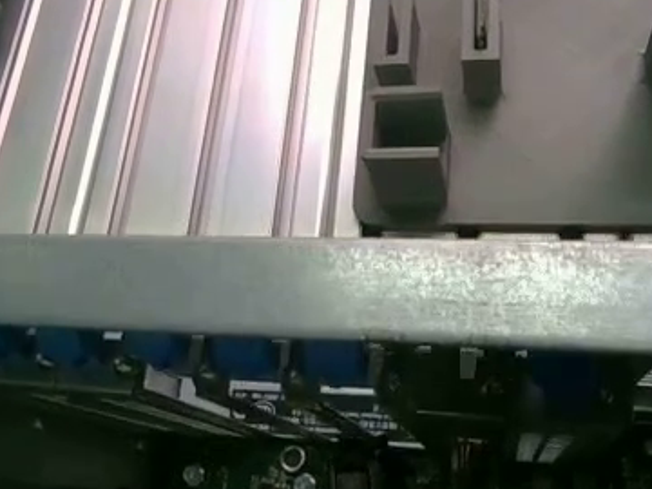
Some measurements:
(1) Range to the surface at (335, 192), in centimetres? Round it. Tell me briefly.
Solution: Looking through the camera, the surface at (335, 192) is about 31cm away.
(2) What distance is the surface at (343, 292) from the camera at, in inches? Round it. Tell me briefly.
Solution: Looking through the camera, the surface at (343, 292) is about 4in away.
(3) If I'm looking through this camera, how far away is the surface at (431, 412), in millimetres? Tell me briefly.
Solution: The surface at (431, 412) lies at roughly 145mm from the camera.
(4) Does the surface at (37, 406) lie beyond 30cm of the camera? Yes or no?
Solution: no
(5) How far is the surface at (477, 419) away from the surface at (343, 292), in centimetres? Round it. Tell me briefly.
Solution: A straight line from the surface at (477, 419) to the surface at (343, 292) would be 5cm long.
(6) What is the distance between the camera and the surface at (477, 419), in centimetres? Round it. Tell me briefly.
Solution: Measured from the camera, the surface at (477, 419) is 15cm away.
